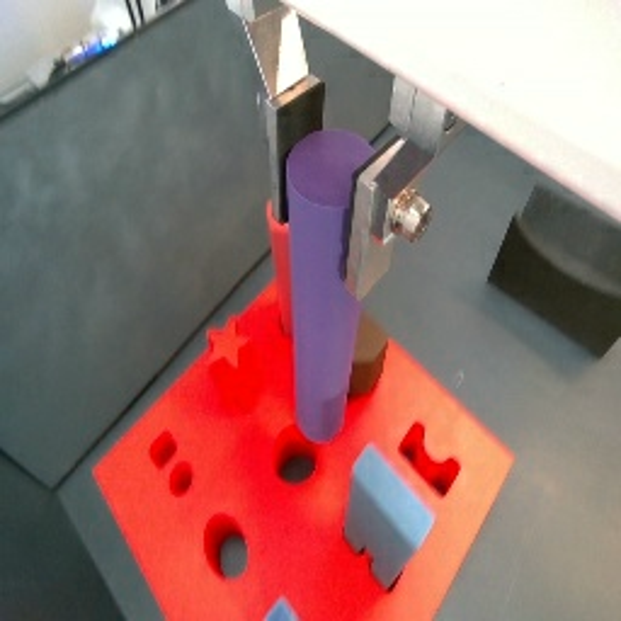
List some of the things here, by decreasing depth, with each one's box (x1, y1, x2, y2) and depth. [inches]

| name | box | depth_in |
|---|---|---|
| black curved block | [490, 187, 621, 357] | 16.5 |
| red board with holes | [95, 289, 512, 621] | 11.1 |
| red star block | [209, 318, 247, 371] | 10.9 |
| brown hexagonal block | [349, 313, 388, 395] | 10.8 |
| blue block | [344, 444, 434, 589] | 7.0 |

